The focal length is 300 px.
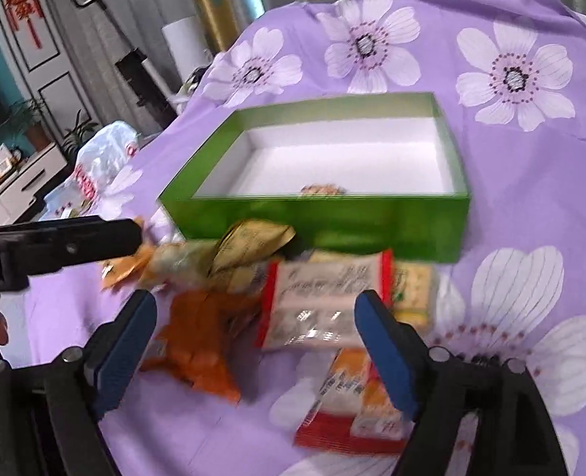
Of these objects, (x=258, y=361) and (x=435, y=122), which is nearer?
(x=258, y=361)

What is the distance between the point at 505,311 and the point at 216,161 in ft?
1.125

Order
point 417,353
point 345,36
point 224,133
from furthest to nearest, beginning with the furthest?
point 345,36 → point 224,133 → point 417,353

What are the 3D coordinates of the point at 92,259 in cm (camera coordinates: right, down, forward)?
(-8.7, 1.1, 10.9)

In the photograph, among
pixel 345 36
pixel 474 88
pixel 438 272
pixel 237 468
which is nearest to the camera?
pixel 237 468

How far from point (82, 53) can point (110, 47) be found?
43.4cm

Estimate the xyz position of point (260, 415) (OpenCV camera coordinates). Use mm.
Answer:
(-18, 117, 169)

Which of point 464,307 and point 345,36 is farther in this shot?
point 345,36

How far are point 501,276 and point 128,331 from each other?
0.248m

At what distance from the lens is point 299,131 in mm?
387

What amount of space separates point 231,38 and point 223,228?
3.816 feet

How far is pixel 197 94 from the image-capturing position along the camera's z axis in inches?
24.37

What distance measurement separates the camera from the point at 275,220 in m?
0.238

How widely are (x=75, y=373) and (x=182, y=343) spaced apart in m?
0.120

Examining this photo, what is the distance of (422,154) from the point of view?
32.9 centimetres

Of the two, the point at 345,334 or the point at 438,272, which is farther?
the point at 438,272

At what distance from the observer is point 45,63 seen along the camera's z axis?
1.348 m

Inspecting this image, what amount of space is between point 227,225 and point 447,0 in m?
0.532

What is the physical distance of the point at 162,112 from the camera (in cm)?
128.8

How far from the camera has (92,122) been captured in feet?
6.155

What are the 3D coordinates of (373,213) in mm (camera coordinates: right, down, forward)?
(57, -16, 203)

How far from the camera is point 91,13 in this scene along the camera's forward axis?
3.730 ft

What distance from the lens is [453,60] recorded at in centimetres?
40.0
